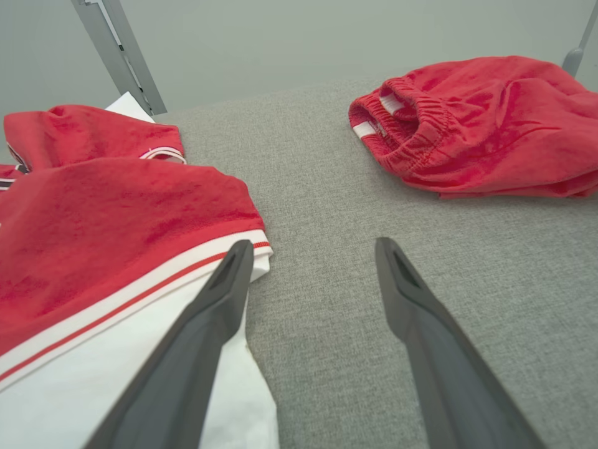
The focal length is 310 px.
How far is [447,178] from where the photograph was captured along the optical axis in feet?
0.586

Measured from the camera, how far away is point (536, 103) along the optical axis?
179mm

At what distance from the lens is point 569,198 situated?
185 millimetres

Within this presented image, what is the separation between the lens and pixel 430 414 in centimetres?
6.6

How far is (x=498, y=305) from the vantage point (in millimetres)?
144

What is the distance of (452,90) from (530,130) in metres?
0.084

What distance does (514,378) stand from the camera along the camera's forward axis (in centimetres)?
12.4

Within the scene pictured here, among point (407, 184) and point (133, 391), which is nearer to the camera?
point (133, 391)

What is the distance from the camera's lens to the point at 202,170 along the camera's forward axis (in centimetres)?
17.1

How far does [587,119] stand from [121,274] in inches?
11.05

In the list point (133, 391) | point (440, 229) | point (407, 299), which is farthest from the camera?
point (440, 229)

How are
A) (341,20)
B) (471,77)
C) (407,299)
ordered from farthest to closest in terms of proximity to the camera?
(341,20), (471,77), (407,299)

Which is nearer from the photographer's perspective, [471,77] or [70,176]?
[70,176]

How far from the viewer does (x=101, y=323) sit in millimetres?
153

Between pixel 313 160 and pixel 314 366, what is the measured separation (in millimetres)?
152

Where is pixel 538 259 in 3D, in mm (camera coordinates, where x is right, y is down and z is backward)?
(128, 18, -159)

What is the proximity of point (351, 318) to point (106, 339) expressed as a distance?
0.121 meters

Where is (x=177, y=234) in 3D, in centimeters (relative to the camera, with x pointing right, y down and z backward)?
(-6.8, 0.6, -17.3)

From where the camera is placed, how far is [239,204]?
181 millimetres

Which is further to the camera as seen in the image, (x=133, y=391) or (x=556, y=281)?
(x=556, y=281)

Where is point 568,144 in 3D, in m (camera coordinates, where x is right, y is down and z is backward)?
(0.145, -0.043, -0.158)

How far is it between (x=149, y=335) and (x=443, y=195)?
0.596ft

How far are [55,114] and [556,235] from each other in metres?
0.366
